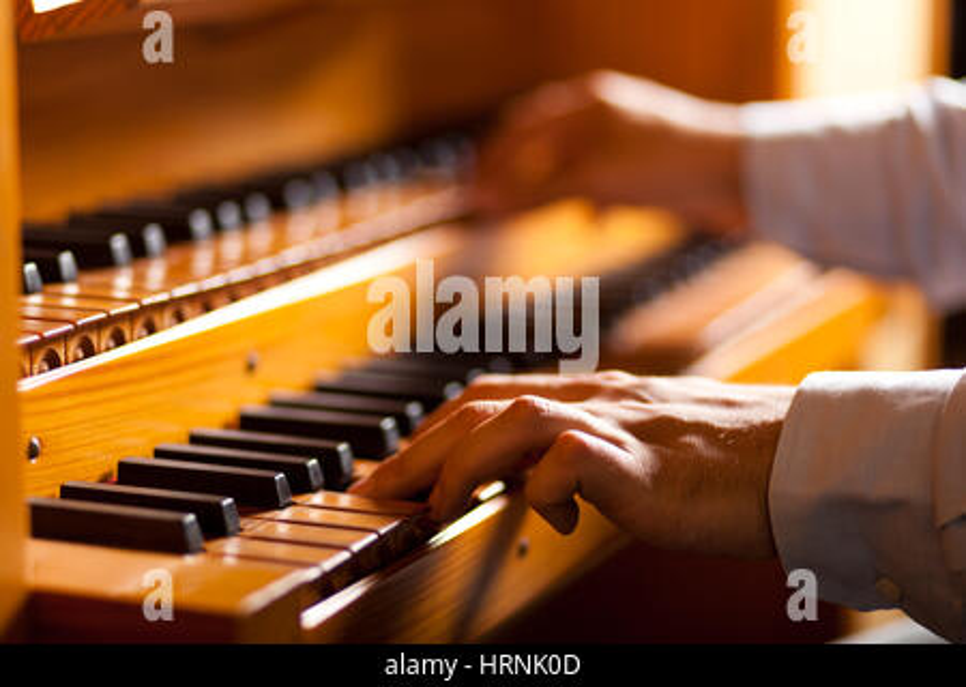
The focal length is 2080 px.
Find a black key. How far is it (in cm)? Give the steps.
Location: (164, 501)
Opposite edges: (61, 486), (237, 518)
Span in the image = √((237 - 61)² + (518 - 486)²) = 179 px
True span ≈ 7.0 cm
Depth = focal length · true span / span in the image = 2080 · 7.0 / 179 = 81.3 cm
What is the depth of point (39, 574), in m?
0.76
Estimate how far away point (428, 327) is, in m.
1.14
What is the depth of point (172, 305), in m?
0.94
